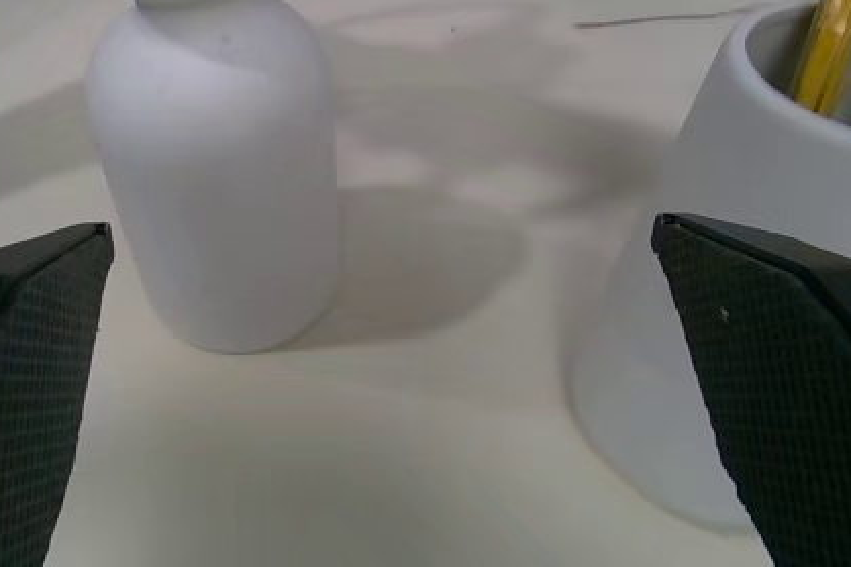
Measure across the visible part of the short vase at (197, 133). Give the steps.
Real span: about 7.2 cm
Opposite edges: (99, 149), (333, 113)
Span in the image = sqrt((333 - 99)^2 + (149 - 113)^2) = 237 px
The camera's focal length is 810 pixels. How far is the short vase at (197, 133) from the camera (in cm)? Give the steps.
Distance from the camera = focal length * real span / span in the image = 810 * 7.2 / 237 = 24.6 cm
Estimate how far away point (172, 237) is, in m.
0.25
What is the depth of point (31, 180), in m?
0.36
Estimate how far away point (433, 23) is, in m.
0.44
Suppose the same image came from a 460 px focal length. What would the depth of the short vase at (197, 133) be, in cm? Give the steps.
Distance from the camera = focal length * real span / span in the image = 460 * 7.2 / 237 = 14.0 cm
